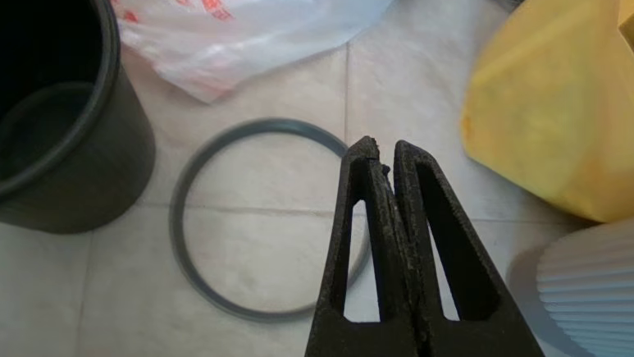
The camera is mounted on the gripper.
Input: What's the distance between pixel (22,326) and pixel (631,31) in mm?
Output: 734
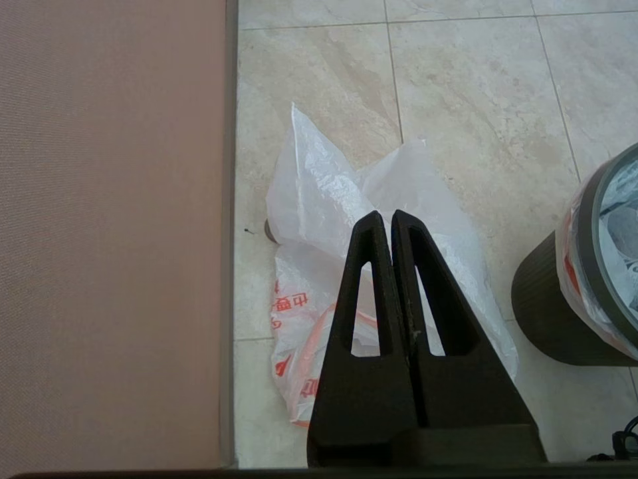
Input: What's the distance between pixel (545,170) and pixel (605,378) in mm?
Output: 360
